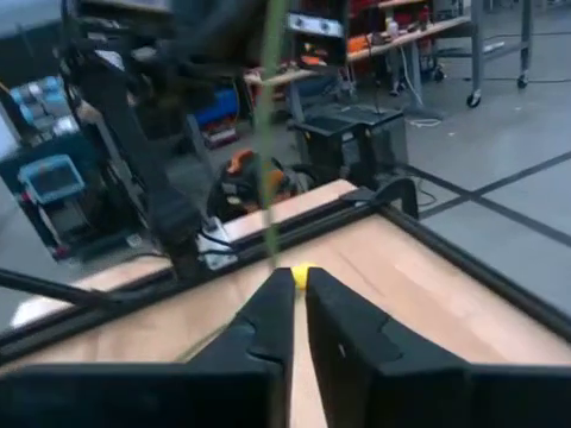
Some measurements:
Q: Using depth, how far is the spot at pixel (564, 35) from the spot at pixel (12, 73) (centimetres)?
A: It's about 604.6 cm.
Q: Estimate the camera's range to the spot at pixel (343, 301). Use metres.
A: About 0.083 m from the camera.
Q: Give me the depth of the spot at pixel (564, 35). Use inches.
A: The camera is 185.4 in from the spot at pixel (564, 35).
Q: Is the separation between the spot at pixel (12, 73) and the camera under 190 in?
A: yep
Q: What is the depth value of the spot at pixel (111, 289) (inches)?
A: Its depth is about 27.6 in.
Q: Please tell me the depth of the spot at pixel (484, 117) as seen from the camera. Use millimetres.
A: It's 3408 mm away.
